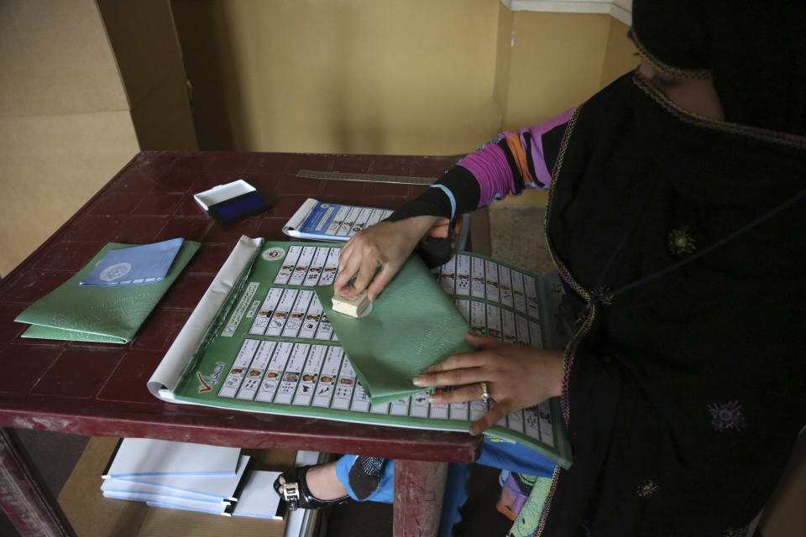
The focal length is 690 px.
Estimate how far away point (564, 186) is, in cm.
100.4
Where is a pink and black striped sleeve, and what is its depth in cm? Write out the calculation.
Location: (493, 172)
Endpoints: (392, 221), (573, 110)
Apparent size = √((573 - 392)² + (221 - 110)²) = 212 px
Physical size ≈ 35.3 cm
Distance = focal length × physical size / apparent size = 690 × 35.3 / 212 = 114.9 cm
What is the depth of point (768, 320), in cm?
78.3
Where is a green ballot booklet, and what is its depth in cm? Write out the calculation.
Location: (373, 351)
Endpoints: (178, 337), (557, 344)
Apparent size = √((557 - 178)² + (344 - 337)²) = 379 px
Physical size ≈ 48.3 cm
Distance = focal length × physical size / apparent size = 690 × 48.3 / 379 = 87.9 cm
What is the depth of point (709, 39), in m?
0.758
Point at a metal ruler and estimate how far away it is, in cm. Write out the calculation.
Location: (362, 176)
Endpoints: (296, 173), (436, 179)
Apparent size = √((436 - 296)² + (179 - 173)²) = 140 px
Physical size ≈ 25.6 cm
Distance = focal length × physical size / apparent size = 690 × 25.6 / 140 = 126.2 cm
